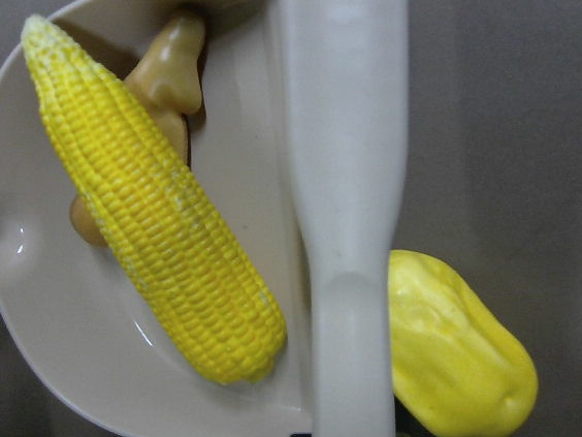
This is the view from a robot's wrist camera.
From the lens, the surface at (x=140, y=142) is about 22 cm away.
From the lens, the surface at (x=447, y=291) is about 20 cm away.
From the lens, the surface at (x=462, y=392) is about 19 cm away.
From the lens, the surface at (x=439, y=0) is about 22 cm away.
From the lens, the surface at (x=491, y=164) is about 22 cm away.
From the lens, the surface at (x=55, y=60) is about 21 cm away.
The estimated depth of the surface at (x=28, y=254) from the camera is 27 cm.
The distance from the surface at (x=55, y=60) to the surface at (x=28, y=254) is 11 cm.
